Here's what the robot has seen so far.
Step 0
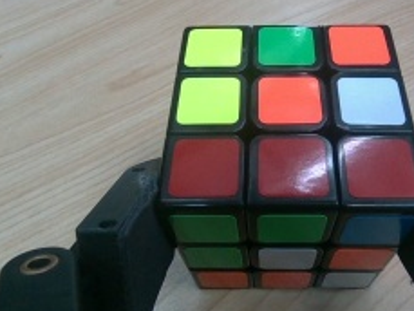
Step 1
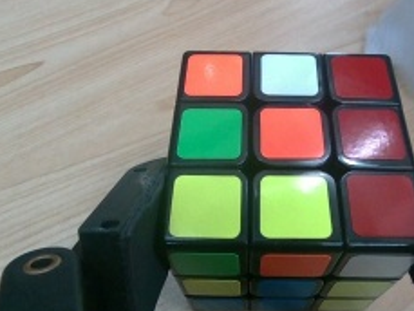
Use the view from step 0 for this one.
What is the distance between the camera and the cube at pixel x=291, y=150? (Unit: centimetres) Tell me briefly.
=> About 7.6 cm.
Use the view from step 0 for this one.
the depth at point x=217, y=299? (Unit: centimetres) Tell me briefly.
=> About 12.2 cm from the camera.
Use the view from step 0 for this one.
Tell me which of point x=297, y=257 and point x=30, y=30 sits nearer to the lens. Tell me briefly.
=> Should be point x=297, y=257.
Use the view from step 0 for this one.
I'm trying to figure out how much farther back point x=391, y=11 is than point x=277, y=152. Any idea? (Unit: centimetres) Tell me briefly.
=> My estimate is 11.4 cm.
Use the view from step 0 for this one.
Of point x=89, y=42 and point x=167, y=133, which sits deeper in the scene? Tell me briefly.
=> Point x=89, y=42 is deeper.
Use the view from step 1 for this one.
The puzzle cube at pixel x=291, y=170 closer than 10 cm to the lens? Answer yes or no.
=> Yes.
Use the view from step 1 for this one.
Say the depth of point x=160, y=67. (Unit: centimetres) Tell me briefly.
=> About 18.5 cm.
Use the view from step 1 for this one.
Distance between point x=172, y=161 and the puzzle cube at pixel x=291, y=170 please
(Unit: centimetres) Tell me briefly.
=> Straight line: 2.4 cm.
